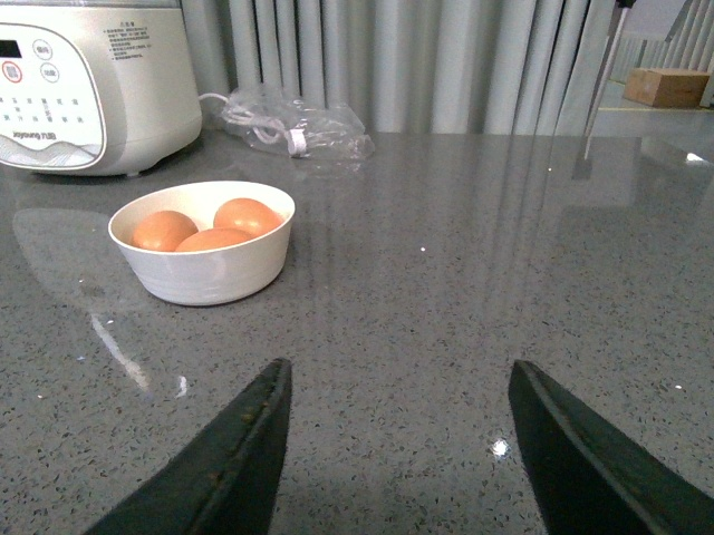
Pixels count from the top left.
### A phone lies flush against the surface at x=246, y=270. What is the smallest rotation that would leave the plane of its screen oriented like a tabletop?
Roughly 75°.

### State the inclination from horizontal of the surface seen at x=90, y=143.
Roughly 90°.

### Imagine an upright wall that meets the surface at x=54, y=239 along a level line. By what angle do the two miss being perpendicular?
Roughly 0°.

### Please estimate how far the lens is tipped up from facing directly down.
Roughly 60°.

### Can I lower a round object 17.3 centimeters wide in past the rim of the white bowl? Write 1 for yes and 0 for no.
0

